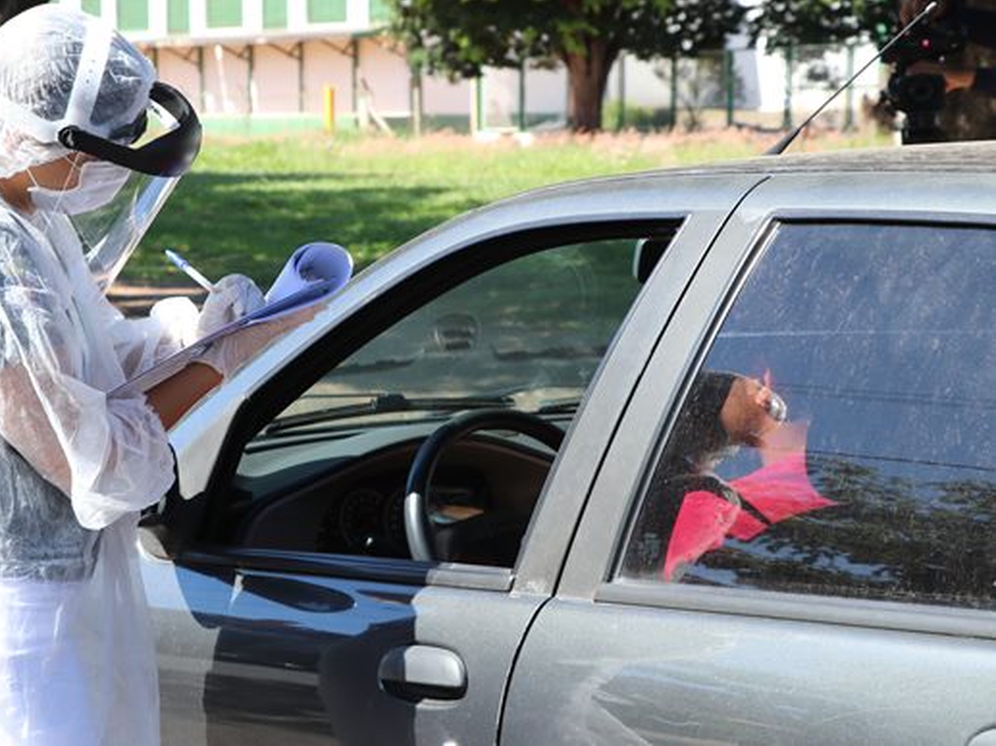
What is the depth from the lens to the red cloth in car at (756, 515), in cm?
504.7
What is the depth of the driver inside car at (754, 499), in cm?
507.4
